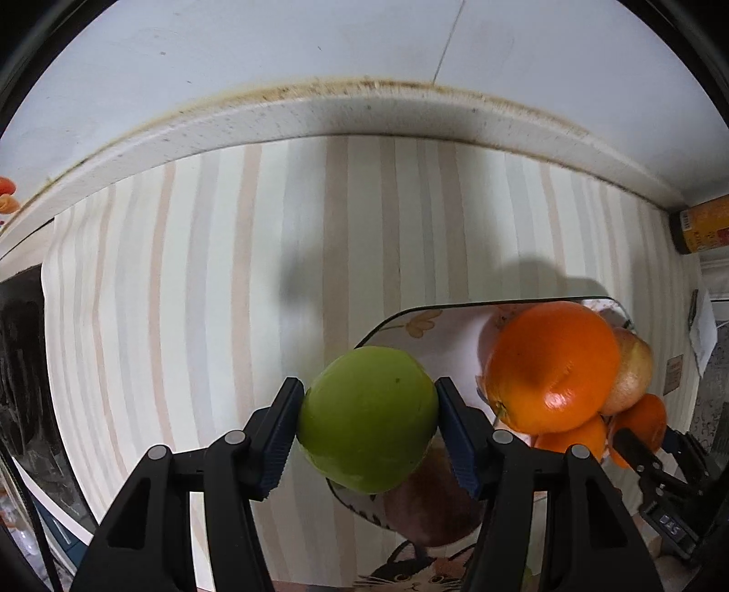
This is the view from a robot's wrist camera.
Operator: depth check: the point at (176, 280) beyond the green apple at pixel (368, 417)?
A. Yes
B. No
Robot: A.
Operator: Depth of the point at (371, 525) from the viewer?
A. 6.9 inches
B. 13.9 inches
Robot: A.
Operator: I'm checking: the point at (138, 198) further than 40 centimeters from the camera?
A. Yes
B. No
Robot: B.
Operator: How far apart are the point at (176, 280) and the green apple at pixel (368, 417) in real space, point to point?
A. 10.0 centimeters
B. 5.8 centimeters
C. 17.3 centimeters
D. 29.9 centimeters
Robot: C.
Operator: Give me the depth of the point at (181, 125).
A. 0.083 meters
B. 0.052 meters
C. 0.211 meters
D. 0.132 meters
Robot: D.
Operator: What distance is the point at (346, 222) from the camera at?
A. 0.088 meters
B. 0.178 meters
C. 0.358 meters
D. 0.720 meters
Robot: B.
